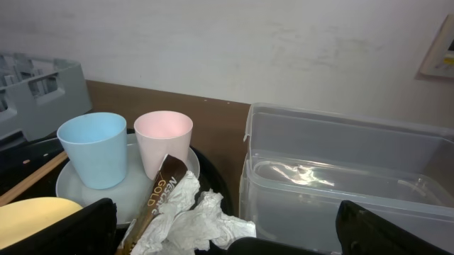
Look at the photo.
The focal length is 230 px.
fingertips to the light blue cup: 28.4 centimeters
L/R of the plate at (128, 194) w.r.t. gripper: left
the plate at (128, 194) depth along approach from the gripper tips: 16.9 centimeters
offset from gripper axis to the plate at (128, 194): left: 13.0 centimeters, down: 13.9 centimeters
